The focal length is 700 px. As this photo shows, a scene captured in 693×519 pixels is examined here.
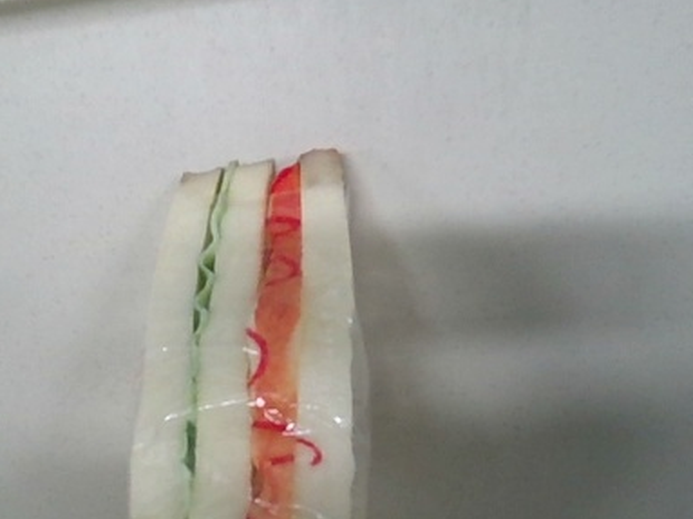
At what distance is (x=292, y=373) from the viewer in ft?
0.481

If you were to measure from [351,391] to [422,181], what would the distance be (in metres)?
0.077

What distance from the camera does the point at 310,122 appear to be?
199 mm

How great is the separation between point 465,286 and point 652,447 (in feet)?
0.244

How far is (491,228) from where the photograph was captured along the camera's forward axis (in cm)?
20.2

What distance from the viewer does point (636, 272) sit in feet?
0.666

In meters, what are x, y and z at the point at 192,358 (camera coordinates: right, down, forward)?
(-0.034, 0.022, 0.151)

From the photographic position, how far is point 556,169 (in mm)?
199

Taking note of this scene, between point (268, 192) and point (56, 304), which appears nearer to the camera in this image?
point (268, 192)

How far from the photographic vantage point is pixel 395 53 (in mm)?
196

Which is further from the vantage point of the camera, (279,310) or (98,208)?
(98,208)

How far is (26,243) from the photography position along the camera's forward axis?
0.681 feet

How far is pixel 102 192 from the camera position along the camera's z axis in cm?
20.4

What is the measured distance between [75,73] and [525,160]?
0.128m

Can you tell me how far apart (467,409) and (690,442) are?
6.5 centimetres

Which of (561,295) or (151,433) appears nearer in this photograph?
(151,433)

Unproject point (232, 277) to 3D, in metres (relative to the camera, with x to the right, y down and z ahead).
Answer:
(-0.027, 0.004, 0.166)
